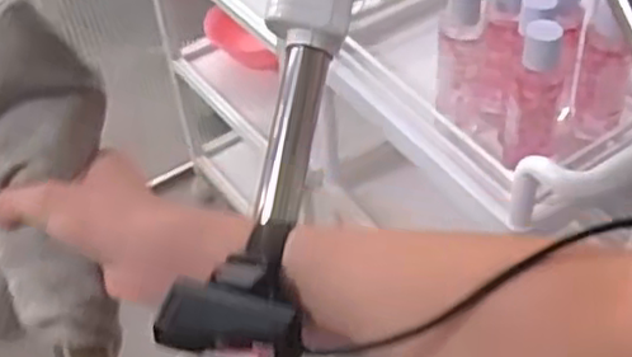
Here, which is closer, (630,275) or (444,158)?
(630,275)

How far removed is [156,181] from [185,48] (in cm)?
40.9

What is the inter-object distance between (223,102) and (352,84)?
0.577 metres

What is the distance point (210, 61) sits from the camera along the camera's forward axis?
1.705m

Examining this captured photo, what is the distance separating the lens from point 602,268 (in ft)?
1.223

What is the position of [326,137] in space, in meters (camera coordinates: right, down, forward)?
(0.020, -0.073, 1.494)

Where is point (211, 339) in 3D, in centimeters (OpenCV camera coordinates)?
(-5.1, 7.9, 41.0)

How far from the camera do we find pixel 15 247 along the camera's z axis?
0.506 meters

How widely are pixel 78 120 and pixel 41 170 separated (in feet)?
0.130

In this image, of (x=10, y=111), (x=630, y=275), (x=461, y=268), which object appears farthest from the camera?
(x=10, y=111)

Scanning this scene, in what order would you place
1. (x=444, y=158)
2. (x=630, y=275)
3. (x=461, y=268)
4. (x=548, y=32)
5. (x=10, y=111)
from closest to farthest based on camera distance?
(x=630, y=275) → (x=461, y=268) → (x=10, y=111) → (x=548, y=32) → (x=444, y=158)

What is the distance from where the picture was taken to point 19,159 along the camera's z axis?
1.640 ft

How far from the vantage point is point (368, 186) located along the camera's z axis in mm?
1451

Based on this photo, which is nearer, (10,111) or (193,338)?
(193,338)

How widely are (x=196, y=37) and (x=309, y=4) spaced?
3.709 feet

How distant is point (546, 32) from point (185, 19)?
913 mm

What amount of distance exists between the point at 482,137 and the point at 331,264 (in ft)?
2.503

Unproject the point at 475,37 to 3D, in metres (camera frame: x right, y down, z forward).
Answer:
(0.199, -0.176, 1.033)

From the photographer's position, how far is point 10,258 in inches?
20.04

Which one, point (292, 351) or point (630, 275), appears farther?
point (292, 351)

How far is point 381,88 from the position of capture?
45.65 inches

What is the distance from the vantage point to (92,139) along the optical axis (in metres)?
0.528

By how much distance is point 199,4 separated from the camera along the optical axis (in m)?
1.636
